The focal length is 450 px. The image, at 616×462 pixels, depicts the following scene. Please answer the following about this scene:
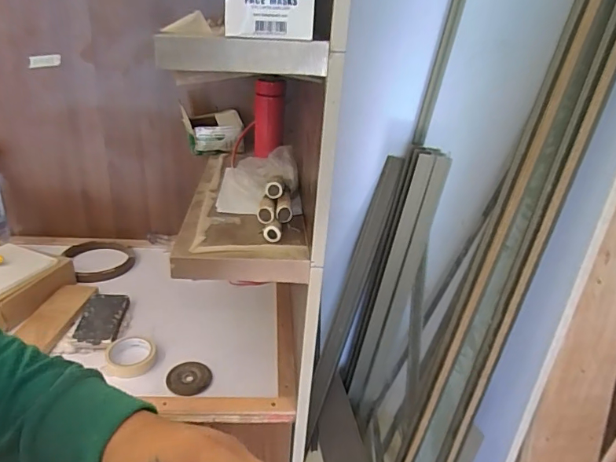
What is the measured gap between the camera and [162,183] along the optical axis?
120.5 centimetres

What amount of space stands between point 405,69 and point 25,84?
112.9 centimetres

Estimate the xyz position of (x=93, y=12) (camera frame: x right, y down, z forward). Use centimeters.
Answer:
(-52.2, -53.2, 106.0)

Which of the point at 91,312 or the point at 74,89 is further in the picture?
the point at 74,89

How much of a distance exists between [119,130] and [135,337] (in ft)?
1.817

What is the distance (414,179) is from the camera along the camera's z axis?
3.665ft

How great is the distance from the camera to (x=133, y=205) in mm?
1226

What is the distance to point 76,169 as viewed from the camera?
1.186 m

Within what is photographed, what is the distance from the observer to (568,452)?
987mm

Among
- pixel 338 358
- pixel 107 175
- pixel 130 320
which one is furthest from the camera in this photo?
pixel 338 358

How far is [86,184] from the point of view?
1206 millimetres

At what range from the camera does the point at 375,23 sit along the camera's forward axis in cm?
131.7

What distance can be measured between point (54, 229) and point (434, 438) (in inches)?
44.70

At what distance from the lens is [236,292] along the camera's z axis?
1.076 m

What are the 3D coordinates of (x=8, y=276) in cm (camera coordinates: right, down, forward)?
(-66.9, 10.1, 96.1)

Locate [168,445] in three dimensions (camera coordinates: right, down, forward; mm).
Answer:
(-86, 132, 272)

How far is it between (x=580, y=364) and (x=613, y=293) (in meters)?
0.155

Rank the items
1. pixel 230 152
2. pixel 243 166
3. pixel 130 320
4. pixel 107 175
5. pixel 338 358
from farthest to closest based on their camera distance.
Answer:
pixel 338 358
pixel 107 175
pixel 230 152
pixel 130 320
pixel 243 166

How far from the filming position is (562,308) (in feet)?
2.793

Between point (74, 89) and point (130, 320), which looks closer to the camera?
point (130, 320)

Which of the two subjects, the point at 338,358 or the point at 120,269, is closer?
the point at 120,269

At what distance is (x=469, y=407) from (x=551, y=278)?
315 mm
